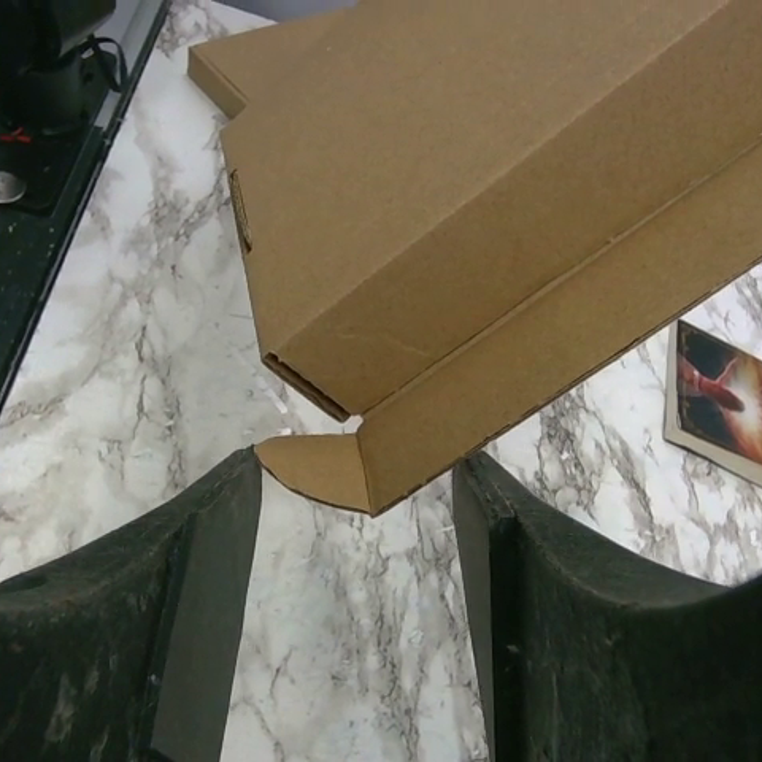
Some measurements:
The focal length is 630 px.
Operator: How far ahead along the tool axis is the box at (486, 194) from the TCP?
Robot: roughly 2.3 centimeters
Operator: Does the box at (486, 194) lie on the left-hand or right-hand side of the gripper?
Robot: right
